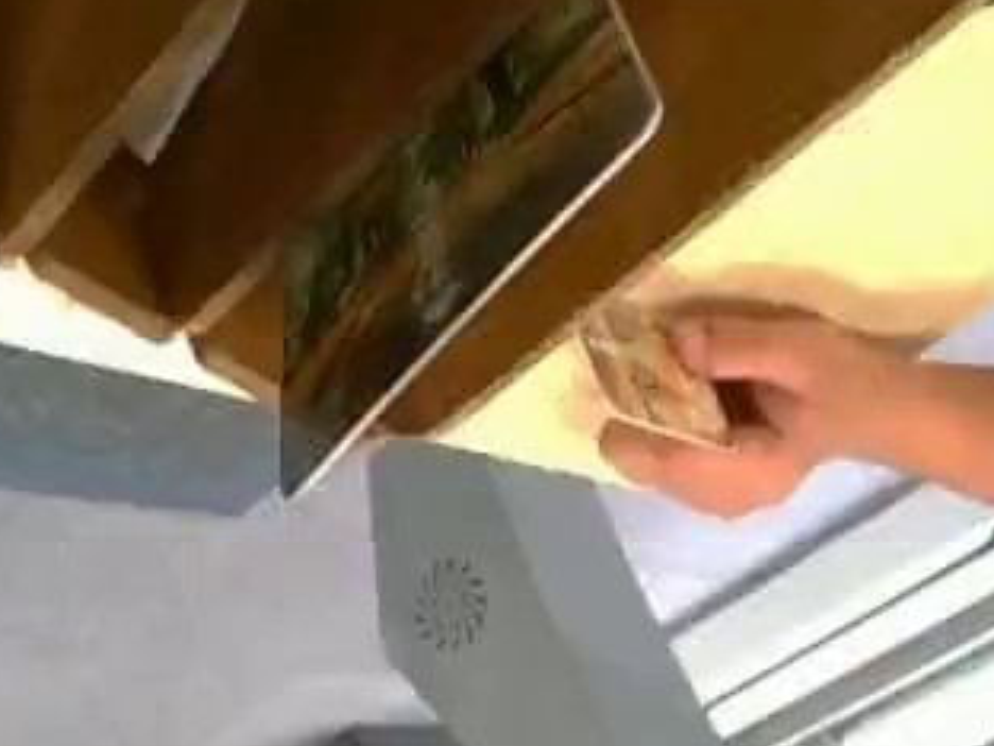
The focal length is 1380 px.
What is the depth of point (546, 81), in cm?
13.6
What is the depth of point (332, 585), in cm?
259.0
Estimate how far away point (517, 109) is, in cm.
13.9
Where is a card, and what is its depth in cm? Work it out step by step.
Location: (466, 202)
Opposite edges: (281, 379), (626, 21)
Span in pixels = sqrt((626 - 281)**2 + (379 - 21)**2) = 497 px
Physical span ~ 5.4 cm
Depth = focal length * physical span / span in pixels = 1380 * 5.4 / 497 = 15.0 cm
